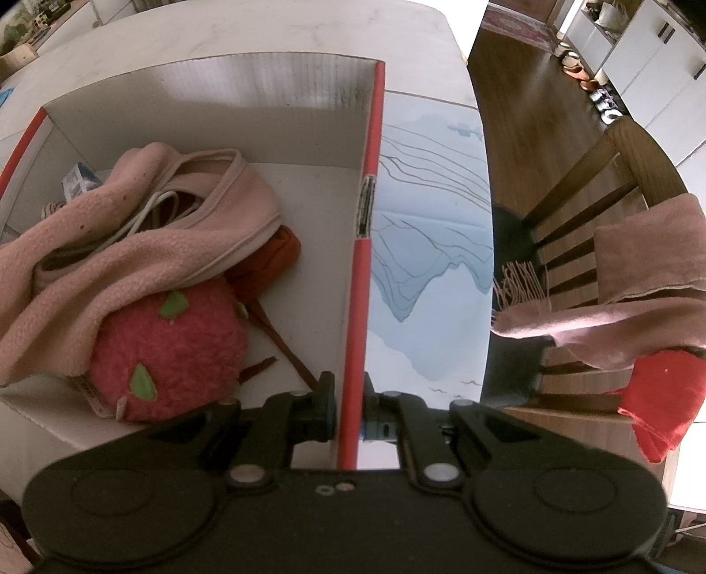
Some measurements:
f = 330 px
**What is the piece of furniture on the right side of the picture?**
It is a wooden chair with fabric items draped over it.

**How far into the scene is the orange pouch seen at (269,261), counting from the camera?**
18.9 cm

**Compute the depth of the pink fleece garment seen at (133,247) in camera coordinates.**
12.0 cm

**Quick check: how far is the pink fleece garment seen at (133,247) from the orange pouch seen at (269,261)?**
8.4 cm

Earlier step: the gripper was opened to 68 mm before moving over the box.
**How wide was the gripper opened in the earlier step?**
68 mm

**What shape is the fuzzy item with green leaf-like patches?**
Round, like a ball

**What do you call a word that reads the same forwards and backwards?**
A word that reads the same in both directions is called a palindrome.

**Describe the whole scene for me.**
An open white box with red edges sits on a table, holding soft items in pink and red. Beside the table is a wooden chair with fabrics hanging on it, and shoes are lined up by white cabinets farther back. Dark gripper parts show along the bottom of the view.

